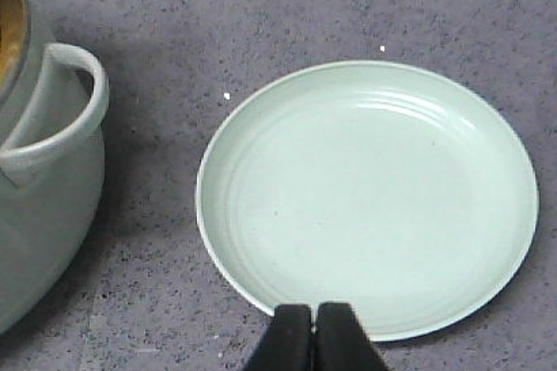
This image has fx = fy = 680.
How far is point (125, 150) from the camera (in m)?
0.451
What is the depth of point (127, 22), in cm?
52.4
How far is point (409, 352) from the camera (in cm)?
36.0
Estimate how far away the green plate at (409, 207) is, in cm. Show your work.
Physical span ≈ 19.4 cm
Opposite edges: (206, 154), (530, 239)
Apparent span = √((530 - 206)² + (239 - 154)²) = 335 px
Depth = focal length × physical span / apparent span = 680 × 19.4 / 335 = 39.4 cm
